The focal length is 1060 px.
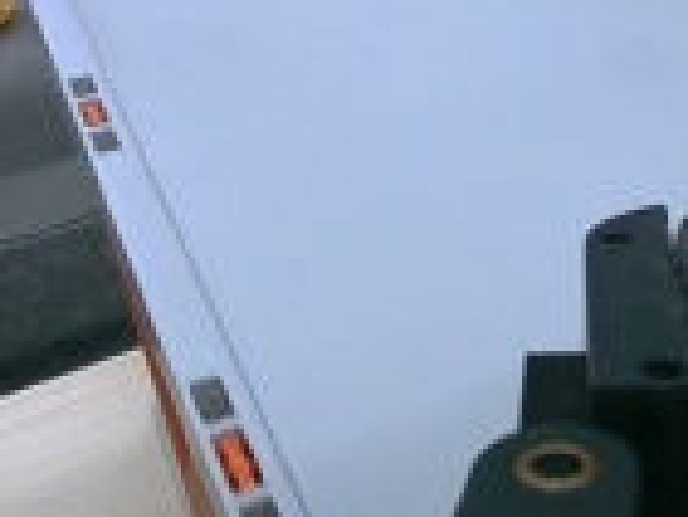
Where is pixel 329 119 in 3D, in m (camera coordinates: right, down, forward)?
(-0.002, -0.030, 0.233)

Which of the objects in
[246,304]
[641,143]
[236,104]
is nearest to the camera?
[246,304]

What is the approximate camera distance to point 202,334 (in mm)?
182

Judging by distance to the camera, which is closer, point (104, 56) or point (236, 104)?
point (236, 104)

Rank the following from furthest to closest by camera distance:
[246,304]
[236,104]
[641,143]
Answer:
[236,104] → [641,143] → [246,304]

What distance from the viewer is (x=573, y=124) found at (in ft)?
0.728

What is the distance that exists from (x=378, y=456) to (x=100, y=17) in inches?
6.61

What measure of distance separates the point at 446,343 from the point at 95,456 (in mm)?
257

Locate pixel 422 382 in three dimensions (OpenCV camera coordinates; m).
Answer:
(0.012, 0.019, 0.167)

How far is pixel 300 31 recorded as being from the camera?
0.267m

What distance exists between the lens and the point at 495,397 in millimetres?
162

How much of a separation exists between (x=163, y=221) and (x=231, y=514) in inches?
2.85

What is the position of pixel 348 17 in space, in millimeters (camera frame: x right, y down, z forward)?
(2, -60, 270)

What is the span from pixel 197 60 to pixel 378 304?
10.1cm

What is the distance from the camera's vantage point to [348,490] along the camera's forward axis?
0.151m

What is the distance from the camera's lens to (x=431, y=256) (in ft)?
0.629

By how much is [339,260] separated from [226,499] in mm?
54

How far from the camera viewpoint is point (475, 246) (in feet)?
0.633

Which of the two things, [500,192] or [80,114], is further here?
[80,114]

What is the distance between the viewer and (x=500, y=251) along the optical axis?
19.0 cm

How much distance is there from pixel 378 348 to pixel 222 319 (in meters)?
0.027

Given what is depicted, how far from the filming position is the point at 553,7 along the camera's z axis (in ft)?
0.877
